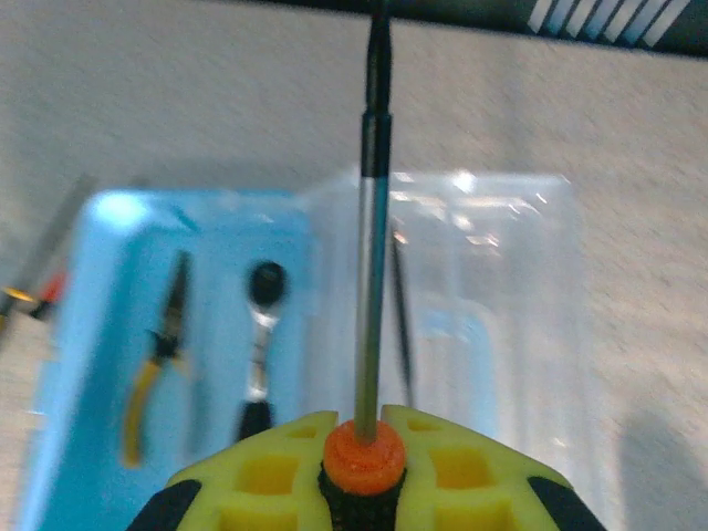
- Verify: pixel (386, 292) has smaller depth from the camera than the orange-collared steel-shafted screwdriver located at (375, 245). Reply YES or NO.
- NO
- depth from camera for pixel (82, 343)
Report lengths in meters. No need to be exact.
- Estimated at 0.29 meters.
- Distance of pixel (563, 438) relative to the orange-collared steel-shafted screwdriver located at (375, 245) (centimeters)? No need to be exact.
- I'd say 32 centimeters.
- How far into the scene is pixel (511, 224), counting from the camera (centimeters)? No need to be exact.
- Close to 36 centimeters.
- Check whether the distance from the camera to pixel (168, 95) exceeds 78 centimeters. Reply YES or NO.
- NO
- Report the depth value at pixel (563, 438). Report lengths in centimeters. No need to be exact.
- It's 32 centimeters away.
